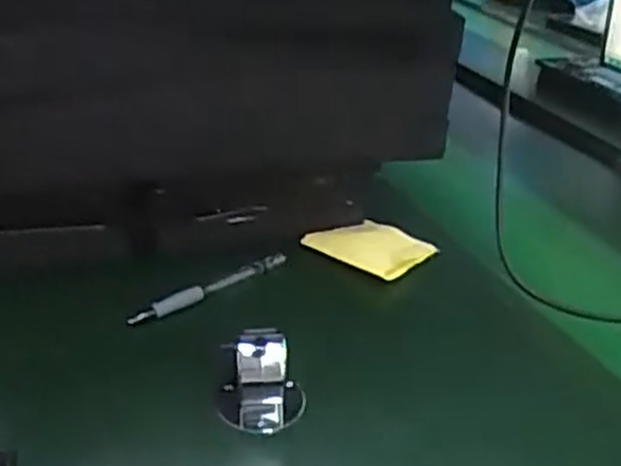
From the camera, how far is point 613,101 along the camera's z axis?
111.9 cm

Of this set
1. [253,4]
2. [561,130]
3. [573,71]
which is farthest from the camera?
[573,71]

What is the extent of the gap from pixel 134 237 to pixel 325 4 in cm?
25.1

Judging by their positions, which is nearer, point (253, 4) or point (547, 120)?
point (253, 4)

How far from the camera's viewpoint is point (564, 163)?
97.7 centimetres

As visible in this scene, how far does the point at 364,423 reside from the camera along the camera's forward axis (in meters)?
0.48

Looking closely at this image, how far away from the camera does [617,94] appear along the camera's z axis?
44.15 inches

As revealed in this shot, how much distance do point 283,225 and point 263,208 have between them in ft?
0.10

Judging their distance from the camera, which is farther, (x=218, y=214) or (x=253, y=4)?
(x=218, y=214)

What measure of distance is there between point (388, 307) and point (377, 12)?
0.23 meters

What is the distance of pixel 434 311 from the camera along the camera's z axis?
0.56 m

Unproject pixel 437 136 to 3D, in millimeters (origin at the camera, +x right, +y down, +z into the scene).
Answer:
(96, -74, 569)

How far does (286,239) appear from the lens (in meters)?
0.65

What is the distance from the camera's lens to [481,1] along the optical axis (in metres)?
2.13

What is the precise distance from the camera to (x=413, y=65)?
504mm

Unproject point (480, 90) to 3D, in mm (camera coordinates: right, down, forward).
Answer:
(271, -228, 1188)

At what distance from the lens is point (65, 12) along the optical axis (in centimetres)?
44.1

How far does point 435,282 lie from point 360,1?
0.779 ft

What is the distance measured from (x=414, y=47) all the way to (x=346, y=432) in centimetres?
25.2

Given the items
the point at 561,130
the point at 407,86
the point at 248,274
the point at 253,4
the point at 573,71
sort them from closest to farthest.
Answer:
the point at 253,4, the point at 407,86, the point at 248,274, the point at 561,130, the point at 573,71

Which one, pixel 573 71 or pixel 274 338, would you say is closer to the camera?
pixel 274 338

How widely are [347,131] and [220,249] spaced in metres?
0.15

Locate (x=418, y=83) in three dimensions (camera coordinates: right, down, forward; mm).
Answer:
(75, -104, 519)
